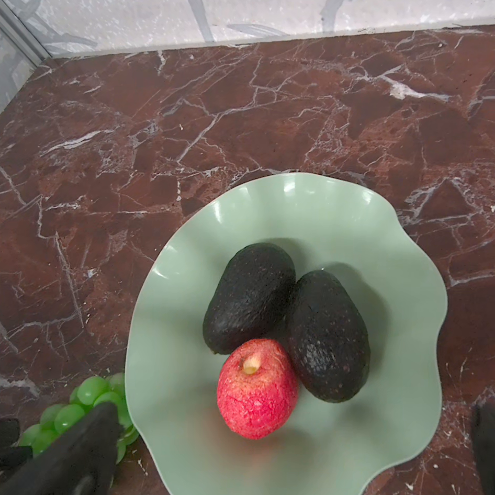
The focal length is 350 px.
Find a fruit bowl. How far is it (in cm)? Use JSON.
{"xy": [290, 480], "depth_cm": 21.6}
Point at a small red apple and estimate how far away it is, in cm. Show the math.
Pixel: (258, 384)
Endpoints: (219, 410), (292, 368)
Apparent size = √((292 − 219)² + (410 − 368)²) = 84 px
True size ≈ 5.4 cm
Distance = focal length × true size / apparent size = 350 × 5.4 / 84 = 22.5 cm
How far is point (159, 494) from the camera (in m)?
0.267
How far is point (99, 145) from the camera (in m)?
0.500
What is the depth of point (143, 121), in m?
0.501
